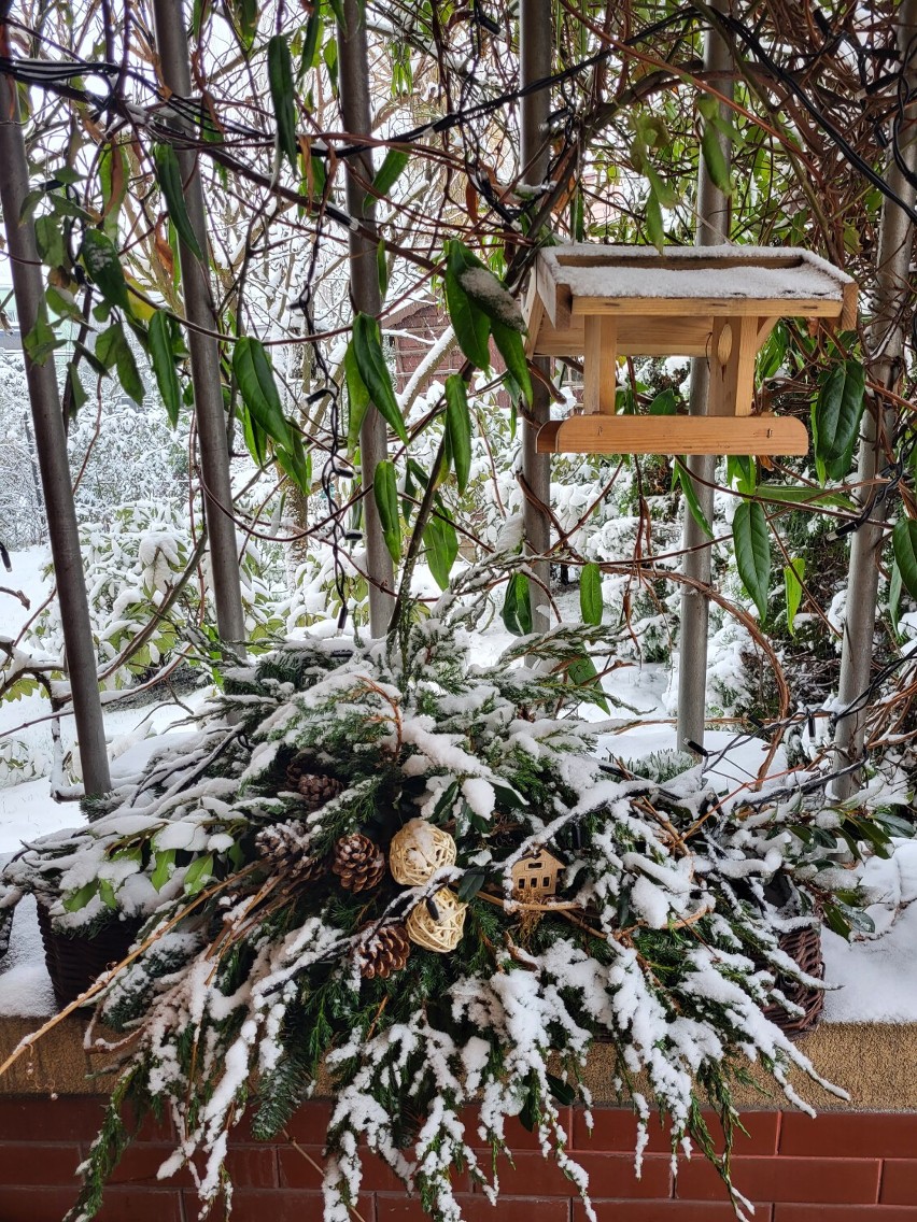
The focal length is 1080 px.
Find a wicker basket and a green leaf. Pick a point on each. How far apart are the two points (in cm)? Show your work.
Wicker basket: at (796, 990), depth ≈ 91.1 cm
Green leaf: at (377, 373), depth ≈ 89.4 cm
Offset across the image ≈ 62.7 cm
Depth offset = 91.1 - 89.4 = 1.7 cm
Straight-line distance = √(offset across the image² + depth offset²) = √(62.7² + 1.7²) = 62.7 cm
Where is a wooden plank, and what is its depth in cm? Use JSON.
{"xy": [674, 437], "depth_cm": 89.9}
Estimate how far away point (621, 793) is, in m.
0.923
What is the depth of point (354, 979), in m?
0.844
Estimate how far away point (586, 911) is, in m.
0.905
